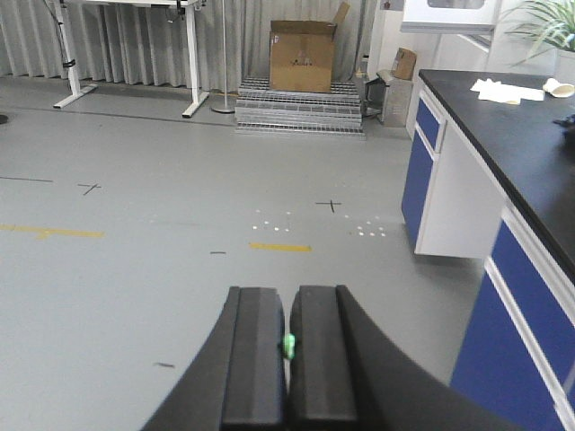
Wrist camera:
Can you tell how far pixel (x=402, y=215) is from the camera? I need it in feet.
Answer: The camera depth at pixel (x=402, y=215) is 7.5 feet.
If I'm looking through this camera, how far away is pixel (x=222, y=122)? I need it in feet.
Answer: Judging by eye, pixel (x=222, y=122) is 11.2 feet from the camera.
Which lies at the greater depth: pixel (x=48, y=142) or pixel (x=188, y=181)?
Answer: Looking at pixel (x=48, y=142) and pixel (x=188, y=181), the one further back is pixel (x=48, y=142).
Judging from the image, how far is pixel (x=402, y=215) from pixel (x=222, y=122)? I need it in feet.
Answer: Pixel (x=222, y=122) lies at a distance from pixel (x=402, y=215) of about 5.6 feet.
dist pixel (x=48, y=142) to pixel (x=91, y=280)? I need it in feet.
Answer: Pixel (x=48, y=142) and pixel (x=91, y=280) sit about 5.2 feet from each other.
